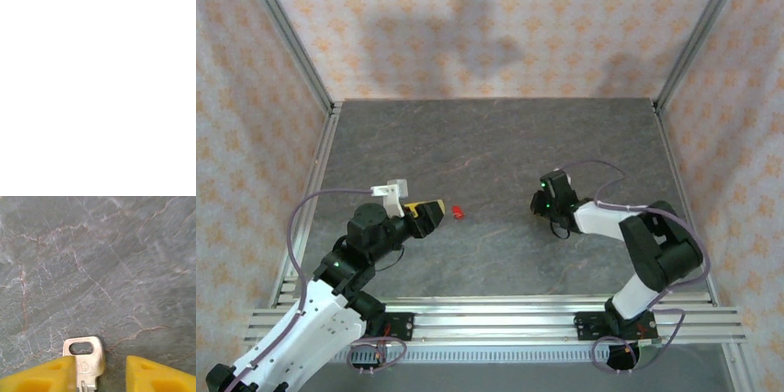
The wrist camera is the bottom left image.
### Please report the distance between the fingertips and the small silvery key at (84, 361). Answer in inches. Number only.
0.7

